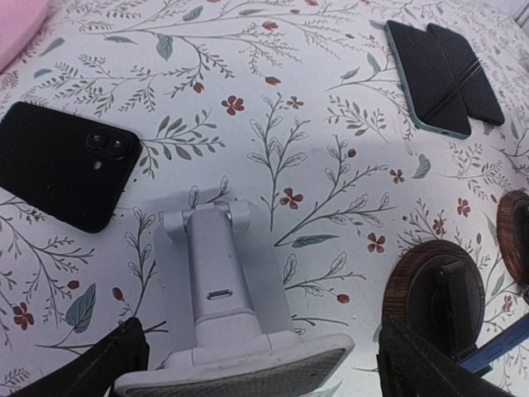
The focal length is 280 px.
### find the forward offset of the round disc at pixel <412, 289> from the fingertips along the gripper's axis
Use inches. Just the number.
1.9

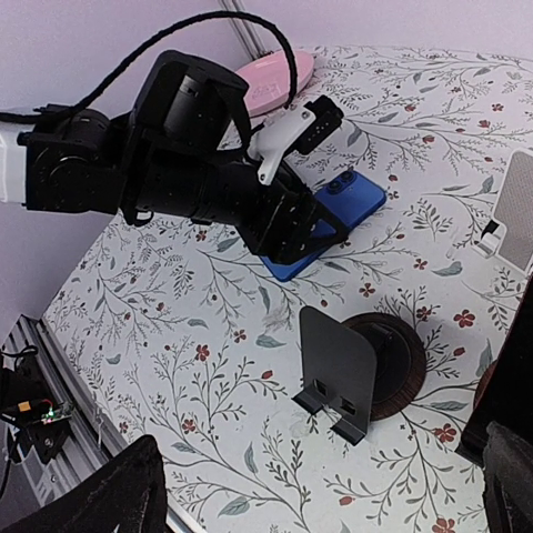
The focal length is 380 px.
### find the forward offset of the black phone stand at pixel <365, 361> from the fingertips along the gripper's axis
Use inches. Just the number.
4.8

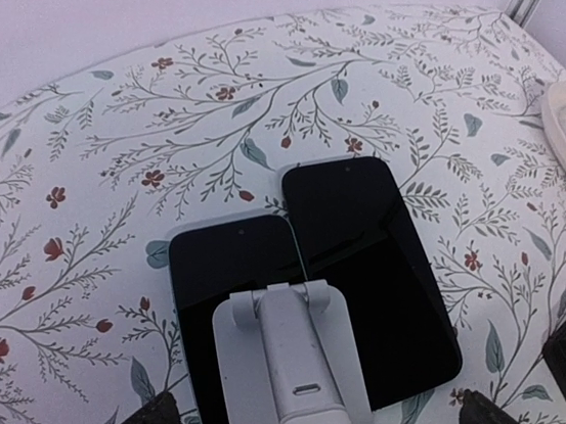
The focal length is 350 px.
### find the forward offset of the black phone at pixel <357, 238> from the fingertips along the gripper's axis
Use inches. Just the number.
4.6

